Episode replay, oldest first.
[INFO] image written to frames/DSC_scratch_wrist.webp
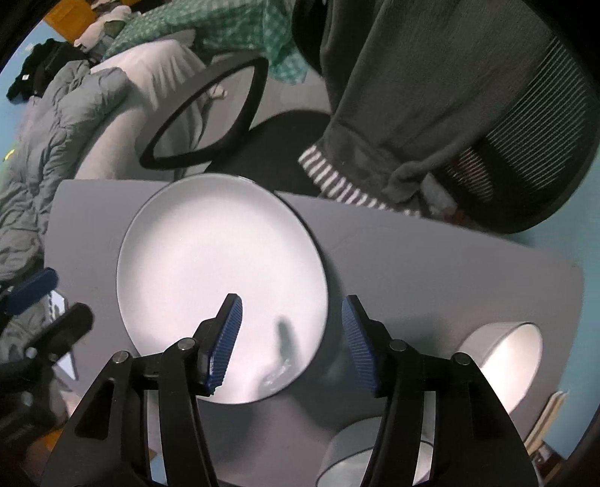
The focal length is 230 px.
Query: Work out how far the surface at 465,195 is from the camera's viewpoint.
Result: 27.9 centimetres
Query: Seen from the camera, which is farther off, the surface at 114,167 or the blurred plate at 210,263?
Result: the surface at 114,167
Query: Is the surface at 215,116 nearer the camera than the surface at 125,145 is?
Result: no
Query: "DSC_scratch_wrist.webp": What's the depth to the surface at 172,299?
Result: 17.2 centimetres
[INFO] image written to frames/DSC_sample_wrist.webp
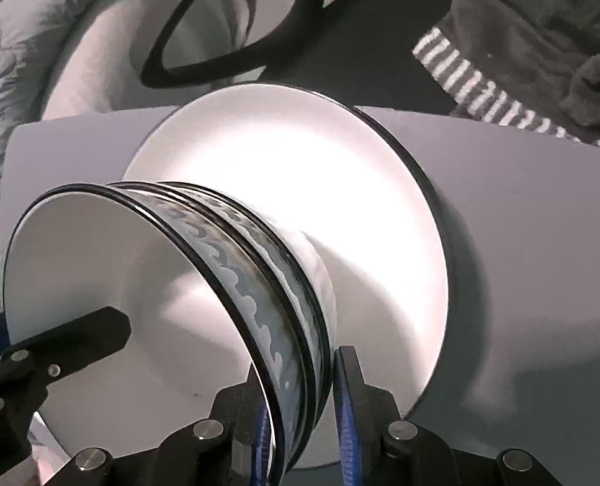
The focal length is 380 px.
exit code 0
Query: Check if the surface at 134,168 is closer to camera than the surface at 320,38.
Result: yes
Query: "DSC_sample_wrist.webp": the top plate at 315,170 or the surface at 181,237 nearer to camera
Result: the surface at 181,237
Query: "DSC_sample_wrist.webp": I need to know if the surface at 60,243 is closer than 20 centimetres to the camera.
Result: yes
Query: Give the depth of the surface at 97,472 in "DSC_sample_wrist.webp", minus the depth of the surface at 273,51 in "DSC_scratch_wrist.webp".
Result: -73.9 centimetres
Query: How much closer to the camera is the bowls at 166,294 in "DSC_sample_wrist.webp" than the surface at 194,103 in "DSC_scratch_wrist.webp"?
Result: 62.8 centimetres
